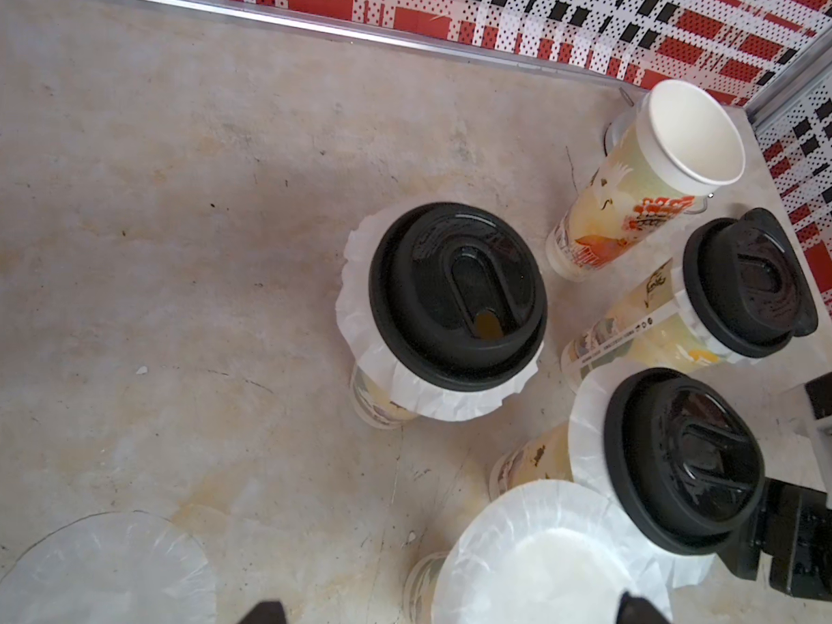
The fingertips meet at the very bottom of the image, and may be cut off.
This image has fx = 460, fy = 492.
Input: offset fingertips→the lid @ (458, 300), gripper frame, all three axes
Report lengths in inches.
Output: right 0.2, up 0.8 and forward 5.1
